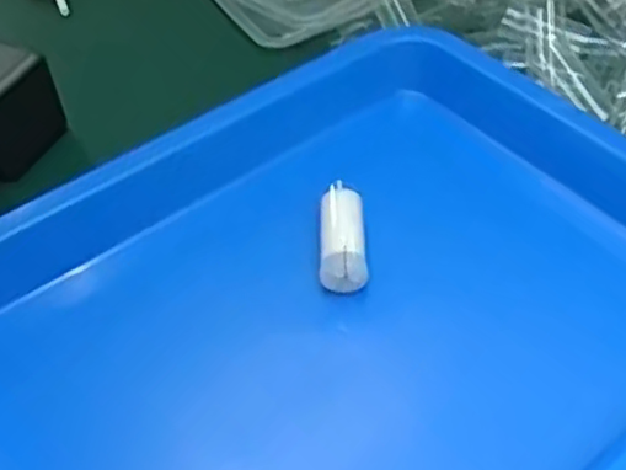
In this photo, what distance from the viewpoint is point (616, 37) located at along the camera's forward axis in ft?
1.498

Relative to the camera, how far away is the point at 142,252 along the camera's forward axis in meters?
0.402

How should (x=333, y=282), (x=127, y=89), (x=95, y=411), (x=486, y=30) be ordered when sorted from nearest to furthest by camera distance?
(x=333, y=282), (x=95, y=411), (x=486, y=30), (x=127, y=89)

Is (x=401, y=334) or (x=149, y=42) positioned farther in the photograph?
(x=149, y=42)

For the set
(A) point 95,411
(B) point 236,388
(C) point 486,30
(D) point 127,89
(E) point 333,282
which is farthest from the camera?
(D) point 127,89

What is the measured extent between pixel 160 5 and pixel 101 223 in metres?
0.272

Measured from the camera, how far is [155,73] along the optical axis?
2.026 ft

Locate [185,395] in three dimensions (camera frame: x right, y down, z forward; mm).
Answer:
(-67, 85, 437)

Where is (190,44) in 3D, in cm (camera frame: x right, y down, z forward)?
(-9.2, -14.2, 61.8)

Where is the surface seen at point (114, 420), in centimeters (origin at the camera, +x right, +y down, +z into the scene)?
(-10.0, 9.3, 41.8)

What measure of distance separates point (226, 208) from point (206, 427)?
0.397ft

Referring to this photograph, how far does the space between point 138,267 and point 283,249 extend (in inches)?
3.13

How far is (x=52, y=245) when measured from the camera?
1.235 feet

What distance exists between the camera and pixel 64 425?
400mm

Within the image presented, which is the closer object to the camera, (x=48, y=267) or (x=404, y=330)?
(x=48, y=267)

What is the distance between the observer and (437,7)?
508 mm

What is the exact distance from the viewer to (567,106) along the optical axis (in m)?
0.426

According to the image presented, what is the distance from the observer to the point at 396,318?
0.458 meters

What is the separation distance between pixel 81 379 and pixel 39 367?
2.5 centimetres

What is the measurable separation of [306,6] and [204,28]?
12.4cm

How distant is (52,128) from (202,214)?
0.365ft

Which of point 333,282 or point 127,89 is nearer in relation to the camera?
point 333,282

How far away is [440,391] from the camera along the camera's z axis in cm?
46.1
